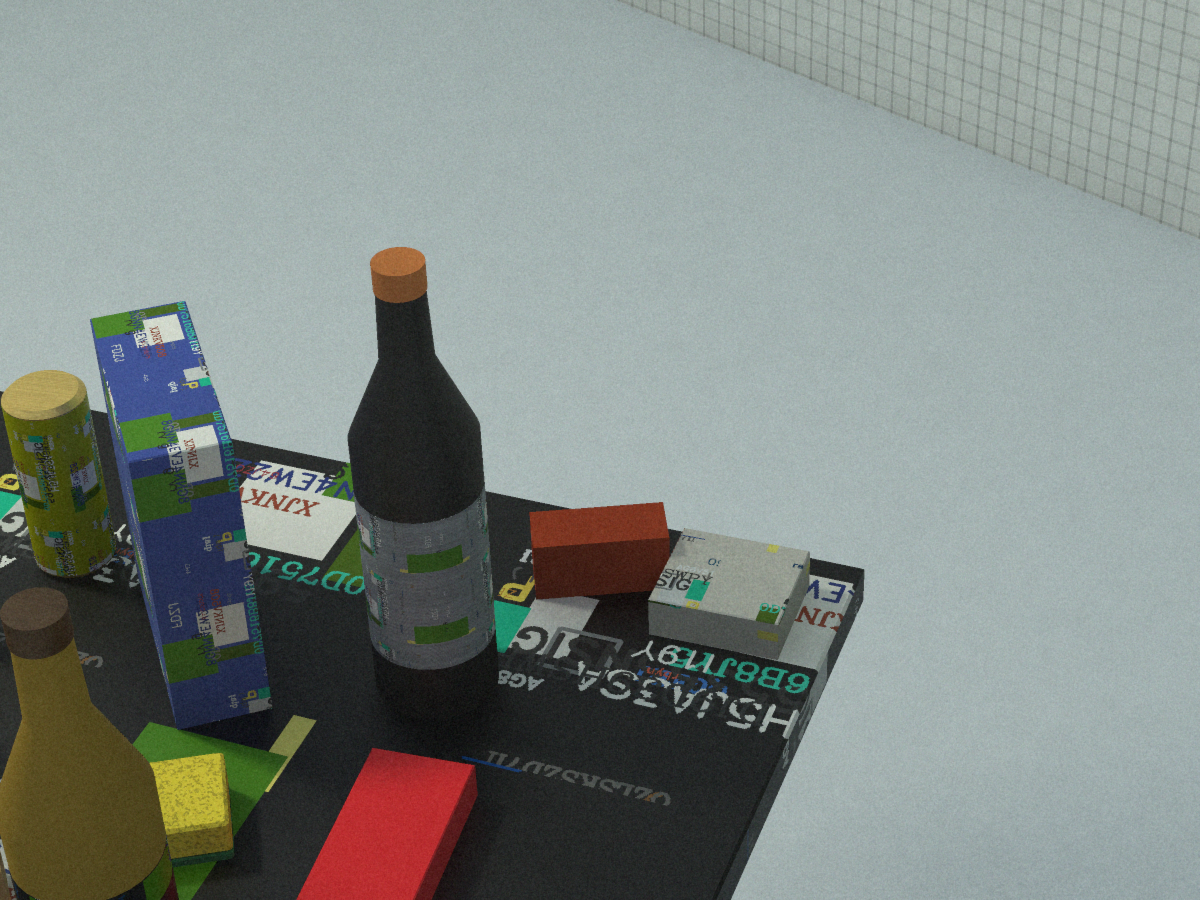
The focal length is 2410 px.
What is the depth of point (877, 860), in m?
2.601
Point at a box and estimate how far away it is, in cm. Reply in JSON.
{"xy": [183, 513], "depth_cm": 136.7}
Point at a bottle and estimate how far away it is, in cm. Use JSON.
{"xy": [421, 511], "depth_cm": 136.3}
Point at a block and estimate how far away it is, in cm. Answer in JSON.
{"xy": [598, 550], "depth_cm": 152.4}
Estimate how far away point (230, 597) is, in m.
1.411
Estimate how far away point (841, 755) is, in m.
2.733
